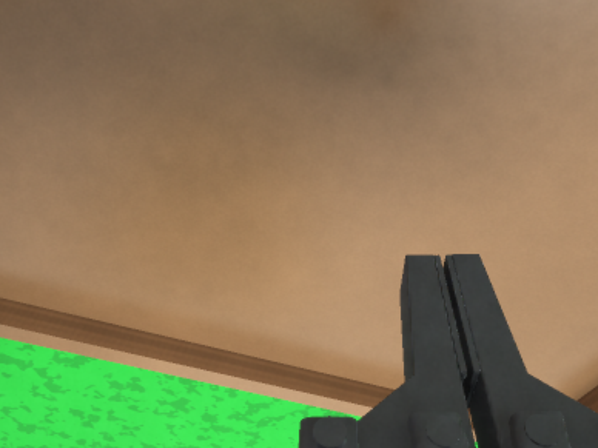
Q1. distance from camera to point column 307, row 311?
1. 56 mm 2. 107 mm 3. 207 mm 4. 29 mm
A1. 3

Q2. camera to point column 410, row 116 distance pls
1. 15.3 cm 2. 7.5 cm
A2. 1

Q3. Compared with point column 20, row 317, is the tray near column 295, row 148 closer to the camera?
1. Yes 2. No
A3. 1

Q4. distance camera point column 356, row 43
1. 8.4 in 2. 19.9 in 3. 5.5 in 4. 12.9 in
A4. 3

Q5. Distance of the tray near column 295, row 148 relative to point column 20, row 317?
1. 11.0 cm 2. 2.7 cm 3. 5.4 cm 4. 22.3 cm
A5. 1

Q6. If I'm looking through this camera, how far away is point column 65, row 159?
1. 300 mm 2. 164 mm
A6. 2

